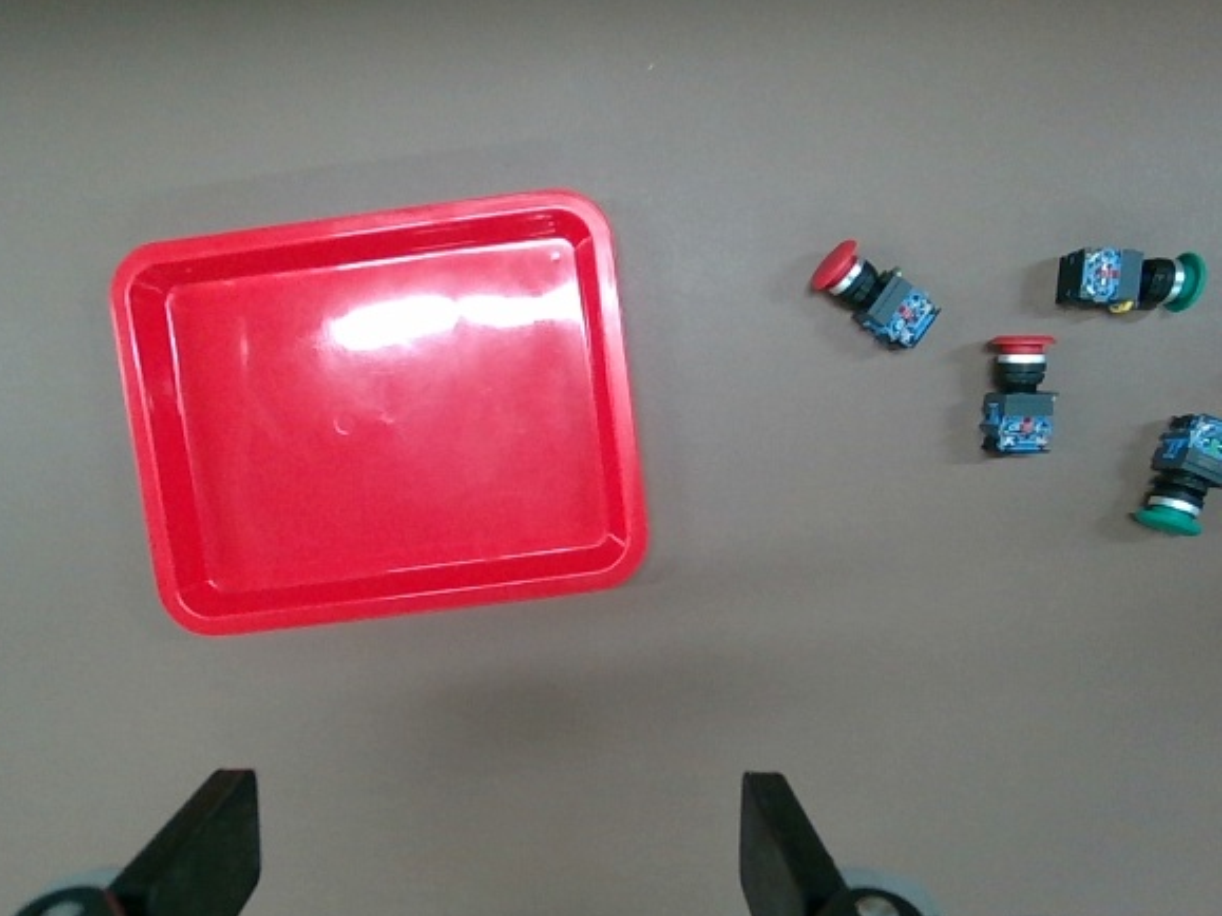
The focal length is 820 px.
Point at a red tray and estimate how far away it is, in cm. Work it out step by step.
Pixel: (380, 402)
Edges: (134, 445), (628, 382)
Apparent size = √((628 − 134)² + (445 − 382)²) = 498 px
Real size ≈ 32.9 cm
Distance from the camera = focal length × real size / apparent size = 820 × 32.9 / 498 = 54.2 cm
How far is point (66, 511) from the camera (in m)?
0.572
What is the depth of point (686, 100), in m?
0.547
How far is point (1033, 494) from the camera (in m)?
0.570
